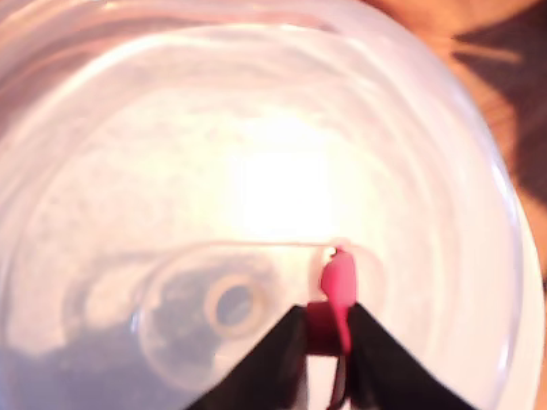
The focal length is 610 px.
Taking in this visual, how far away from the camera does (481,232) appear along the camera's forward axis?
0.687 feet

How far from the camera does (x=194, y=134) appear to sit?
192 mm

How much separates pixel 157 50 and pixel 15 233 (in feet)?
0.22

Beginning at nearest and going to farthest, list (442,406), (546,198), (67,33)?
(442,406) < (67,33) < (546,198)

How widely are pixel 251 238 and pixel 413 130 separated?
65mm

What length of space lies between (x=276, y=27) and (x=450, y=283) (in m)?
0.10

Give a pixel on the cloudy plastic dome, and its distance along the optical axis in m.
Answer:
(203, 198), 0.194 m

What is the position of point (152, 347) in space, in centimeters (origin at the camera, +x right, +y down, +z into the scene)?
(-3.7, 4.4, 19.3)

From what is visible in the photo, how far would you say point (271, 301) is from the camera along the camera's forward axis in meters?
0.20

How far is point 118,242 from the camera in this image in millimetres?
189

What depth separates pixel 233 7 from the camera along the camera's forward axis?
18.7 cm

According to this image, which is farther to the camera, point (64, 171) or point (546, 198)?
point (546, 198)

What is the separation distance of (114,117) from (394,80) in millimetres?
88

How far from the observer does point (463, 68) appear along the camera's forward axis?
24.4cm

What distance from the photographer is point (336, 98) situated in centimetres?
19.6

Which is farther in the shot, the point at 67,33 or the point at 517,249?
the point at 517,249

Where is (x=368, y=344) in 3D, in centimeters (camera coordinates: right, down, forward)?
(1.7, 2.5, 11.0)

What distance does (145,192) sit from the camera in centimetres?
19.0
